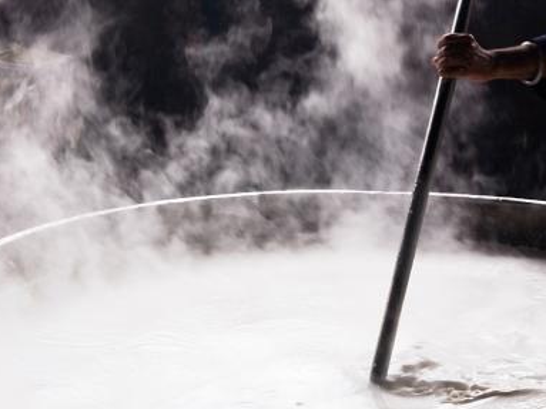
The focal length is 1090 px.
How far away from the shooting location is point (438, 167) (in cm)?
513

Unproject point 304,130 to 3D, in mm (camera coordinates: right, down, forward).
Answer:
(144, -343, 5048)

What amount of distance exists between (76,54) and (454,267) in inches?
106

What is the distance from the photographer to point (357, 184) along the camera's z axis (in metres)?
5.05

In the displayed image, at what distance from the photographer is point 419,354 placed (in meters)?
1.88

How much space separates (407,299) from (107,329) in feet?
2.02

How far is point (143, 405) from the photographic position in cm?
162

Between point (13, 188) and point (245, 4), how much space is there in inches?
52.1

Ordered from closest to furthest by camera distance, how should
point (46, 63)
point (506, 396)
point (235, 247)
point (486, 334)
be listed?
point (506, 396), point (486, 334), point (235, 247), point (46, 63)

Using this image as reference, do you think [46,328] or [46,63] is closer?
[46,328]

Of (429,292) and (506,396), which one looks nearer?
(506,396)

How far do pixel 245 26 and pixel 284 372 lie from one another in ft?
10.9

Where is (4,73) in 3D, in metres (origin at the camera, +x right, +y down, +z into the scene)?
(-1.11, -0.54, 4.46)

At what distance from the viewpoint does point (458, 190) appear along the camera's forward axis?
5.18 meters

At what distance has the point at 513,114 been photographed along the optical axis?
5.11m

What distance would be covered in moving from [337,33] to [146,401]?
3.63 metres

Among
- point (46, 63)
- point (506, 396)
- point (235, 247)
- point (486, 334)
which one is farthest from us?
point (46, 63)

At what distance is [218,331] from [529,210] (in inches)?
33.3

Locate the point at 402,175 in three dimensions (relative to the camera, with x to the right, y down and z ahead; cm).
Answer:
(60, -13, 511)

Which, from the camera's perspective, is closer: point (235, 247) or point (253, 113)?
point (235, 247)

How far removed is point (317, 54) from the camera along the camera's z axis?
16.4 ft

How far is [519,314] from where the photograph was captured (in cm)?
209

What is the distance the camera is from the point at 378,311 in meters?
2.15
